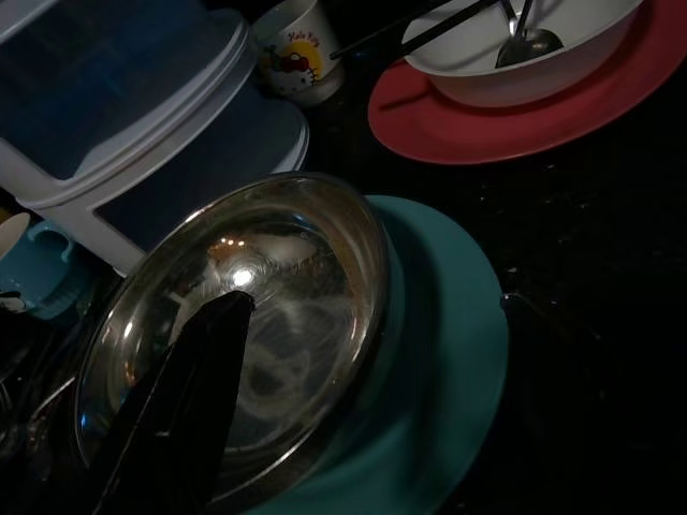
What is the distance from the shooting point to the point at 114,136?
1.039 feet

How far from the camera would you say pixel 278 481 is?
138mm

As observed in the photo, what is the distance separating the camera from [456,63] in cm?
33.2

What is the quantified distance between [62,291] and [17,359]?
76 millimetres

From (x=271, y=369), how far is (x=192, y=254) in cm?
9.0

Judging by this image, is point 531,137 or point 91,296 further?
point 91,296

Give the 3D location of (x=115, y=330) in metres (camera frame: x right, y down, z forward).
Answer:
(-0.124, 0.045, 0.237)

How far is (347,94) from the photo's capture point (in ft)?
1.431

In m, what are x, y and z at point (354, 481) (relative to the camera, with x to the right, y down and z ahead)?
(0.006, 0.104, 0.193)

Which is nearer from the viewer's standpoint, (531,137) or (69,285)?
(531,137)

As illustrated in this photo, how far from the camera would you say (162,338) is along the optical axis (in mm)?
240

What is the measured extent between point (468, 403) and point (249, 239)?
0.473 feet

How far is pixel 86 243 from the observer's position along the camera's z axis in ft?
1.131

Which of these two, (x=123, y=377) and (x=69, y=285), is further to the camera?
(x=69, y=285)

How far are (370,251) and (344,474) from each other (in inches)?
4.10

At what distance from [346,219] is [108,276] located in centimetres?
33.5

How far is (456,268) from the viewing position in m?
0.230

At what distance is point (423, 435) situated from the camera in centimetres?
18.9

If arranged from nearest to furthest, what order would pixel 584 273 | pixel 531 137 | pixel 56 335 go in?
pixel 584 273 → pixel 531 137 → pixel 56 335

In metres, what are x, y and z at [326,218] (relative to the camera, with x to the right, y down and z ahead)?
(-0.008, -0.016, 0.220)

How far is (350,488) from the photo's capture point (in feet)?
0.628

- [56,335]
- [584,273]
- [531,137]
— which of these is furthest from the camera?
[56,335]

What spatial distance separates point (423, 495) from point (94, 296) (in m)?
0.383
